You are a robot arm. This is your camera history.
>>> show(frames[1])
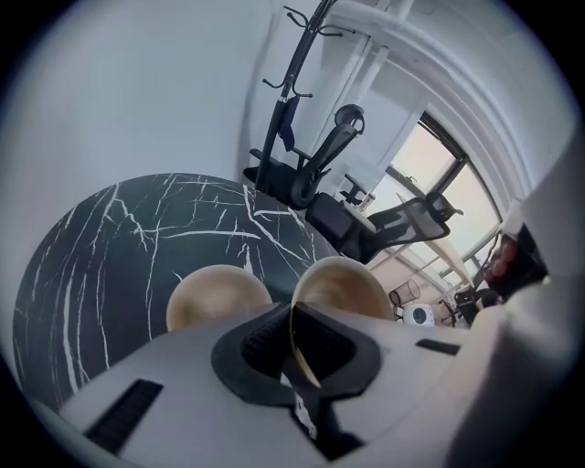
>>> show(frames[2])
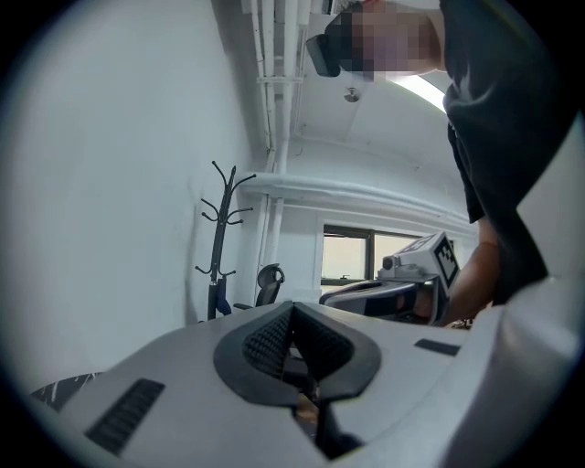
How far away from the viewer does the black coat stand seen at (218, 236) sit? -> Looking through the camera, the black coat stand seen at (218, 236) is about 0.799 metres away.
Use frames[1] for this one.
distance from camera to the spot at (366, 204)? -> The spot at (366, 204) has a depth from the camera of 1.309 metres.
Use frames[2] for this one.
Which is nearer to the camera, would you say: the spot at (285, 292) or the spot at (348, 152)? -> Comparing how far the spot at (285, 292) and the spot at (348, 152) are from the camera, the nearer is the spot at (285, 292).
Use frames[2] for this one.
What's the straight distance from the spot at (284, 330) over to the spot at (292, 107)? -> The direct distance between the spot at (284, 330) and the spot at (292, 107) works out to 2.332 metres.
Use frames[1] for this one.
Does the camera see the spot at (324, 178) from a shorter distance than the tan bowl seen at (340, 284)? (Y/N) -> N
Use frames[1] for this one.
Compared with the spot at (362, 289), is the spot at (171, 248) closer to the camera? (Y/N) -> N
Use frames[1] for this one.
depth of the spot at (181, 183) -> Along the camera's viewing axis, the spot at (181, 183) is 0.296 metres out.
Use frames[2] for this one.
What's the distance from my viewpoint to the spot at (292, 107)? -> From the lens, the spot at (292, 107) is about 1.511 metres away.
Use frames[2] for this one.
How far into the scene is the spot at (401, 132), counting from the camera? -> The distance between the lens and the spot at (401, 132) is 1.632 metres.
